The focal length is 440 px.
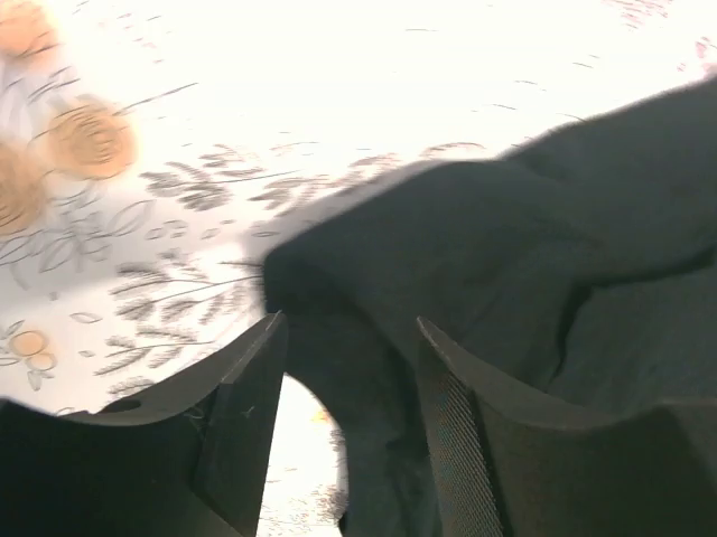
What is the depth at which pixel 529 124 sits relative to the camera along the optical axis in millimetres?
221

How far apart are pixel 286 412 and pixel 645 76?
26.6cm

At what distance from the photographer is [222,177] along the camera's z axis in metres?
0.18

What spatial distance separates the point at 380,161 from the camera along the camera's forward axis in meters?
0.20

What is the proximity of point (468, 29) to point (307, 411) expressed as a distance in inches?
8.09

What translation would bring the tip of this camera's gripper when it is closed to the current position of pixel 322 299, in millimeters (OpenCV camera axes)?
(-12, -5, 64)

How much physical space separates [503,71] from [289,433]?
0.22 meters

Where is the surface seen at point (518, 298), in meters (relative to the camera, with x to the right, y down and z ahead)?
(0.095, 0.014, 0.247)

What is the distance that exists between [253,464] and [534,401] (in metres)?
0.07

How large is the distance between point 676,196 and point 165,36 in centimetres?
28.1

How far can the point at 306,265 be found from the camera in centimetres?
20.3

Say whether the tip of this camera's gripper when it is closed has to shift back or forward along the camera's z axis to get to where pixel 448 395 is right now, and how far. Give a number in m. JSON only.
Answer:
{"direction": "back", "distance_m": 0.058}

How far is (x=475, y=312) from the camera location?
23.9cm

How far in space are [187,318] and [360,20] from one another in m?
0.15

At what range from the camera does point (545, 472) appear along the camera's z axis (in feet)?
0.17

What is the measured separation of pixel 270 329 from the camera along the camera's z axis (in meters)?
0.13

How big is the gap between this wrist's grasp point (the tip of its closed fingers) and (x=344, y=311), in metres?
0.07

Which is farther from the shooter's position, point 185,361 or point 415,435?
point 415,435

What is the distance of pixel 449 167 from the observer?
209 mm

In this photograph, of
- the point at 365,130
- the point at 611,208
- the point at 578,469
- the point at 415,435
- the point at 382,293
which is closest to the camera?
the point at 578,469

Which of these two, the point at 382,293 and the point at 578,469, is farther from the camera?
the point at 382,293

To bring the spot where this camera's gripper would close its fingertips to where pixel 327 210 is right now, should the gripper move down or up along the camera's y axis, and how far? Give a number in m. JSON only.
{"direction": "up", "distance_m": 0.046}

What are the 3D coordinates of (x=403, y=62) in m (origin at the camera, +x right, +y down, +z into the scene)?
(0.023, -0.091, 0.188)

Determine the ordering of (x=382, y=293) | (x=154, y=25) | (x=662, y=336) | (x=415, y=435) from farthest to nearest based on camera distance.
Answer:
(x=662, y=336), (x=415, y=435), (x=382, y=293), (x=154, y=25)

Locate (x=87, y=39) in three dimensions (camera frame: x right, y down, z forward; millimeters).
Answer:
(-90, -80, 149)

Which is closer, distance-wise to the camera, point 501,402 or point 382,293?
point 501,402

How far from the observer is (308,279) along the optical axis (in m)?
0.21
